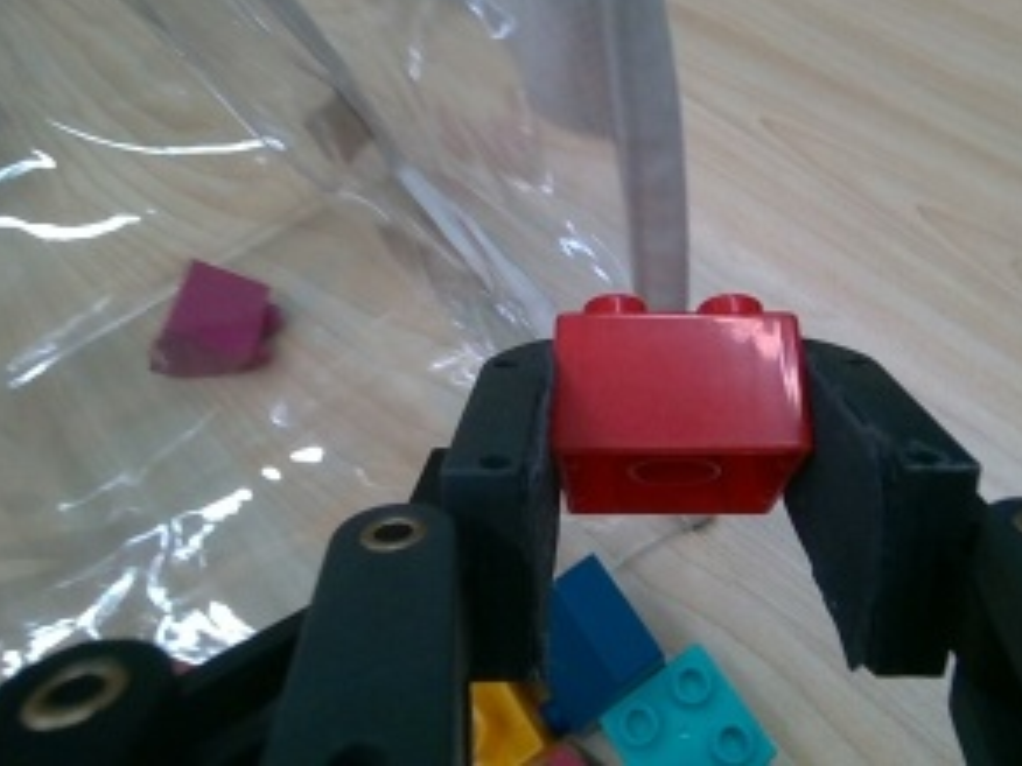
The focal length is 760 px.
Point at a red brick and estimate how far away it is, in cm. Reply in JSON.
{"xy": [677, 410], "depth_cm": 9.5}
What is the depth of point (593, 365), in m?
0.10
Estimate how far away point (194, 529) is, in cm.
24.5
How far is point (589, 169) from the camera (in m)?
0.31
